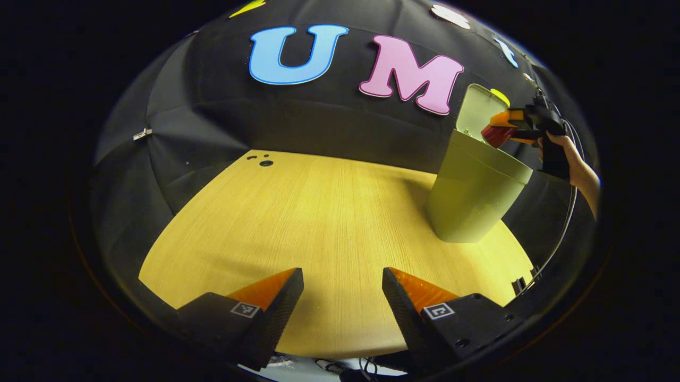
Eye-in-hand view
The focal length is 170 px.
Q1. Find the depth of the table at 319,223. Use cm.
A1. About 37.8 cm from the camera.

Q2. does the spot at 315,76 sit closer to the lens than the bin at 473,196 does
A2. Nope

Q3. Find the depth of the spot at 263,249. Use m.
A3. Somewhere near 0.286 m.

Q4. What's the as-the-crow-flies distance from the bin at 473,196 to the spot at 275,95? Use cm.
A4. Looks like 66.6 cm.

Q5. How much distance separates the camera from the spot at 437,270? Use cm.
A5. Around 28.4 cm.

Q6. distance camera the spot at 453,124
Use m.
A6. Looks like 0.493 m.

